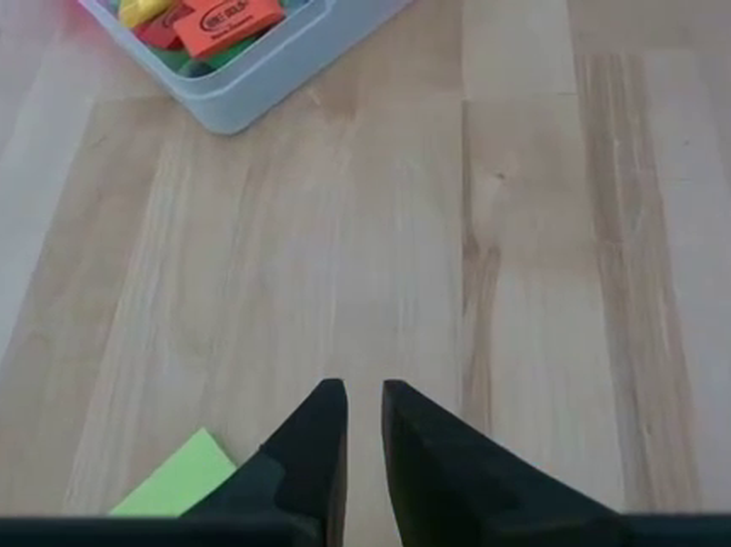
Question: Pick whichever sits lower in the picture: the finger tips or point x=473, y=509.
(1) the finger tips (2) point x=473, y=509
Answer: (2) point x=473, y=509

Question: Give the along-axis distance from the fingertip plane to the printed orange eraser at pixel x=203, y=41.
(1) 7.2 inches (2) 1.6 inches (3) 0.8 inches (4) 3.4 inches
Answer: (1) 7.2 inches

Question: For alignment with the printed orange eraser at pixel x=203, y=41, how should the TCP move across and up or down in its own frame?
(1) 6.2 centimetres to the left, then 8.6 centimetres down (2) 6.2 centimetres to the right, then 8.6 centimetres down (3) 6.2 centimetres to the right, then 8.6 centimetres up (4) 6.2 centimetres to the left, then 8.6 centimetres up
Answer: (4) 6.2 centimetres to the left, then 8.6 centimetres up

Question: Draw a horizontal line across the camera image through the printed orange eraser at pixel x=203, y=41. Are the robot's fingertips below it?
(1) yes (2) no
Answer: (1) yes

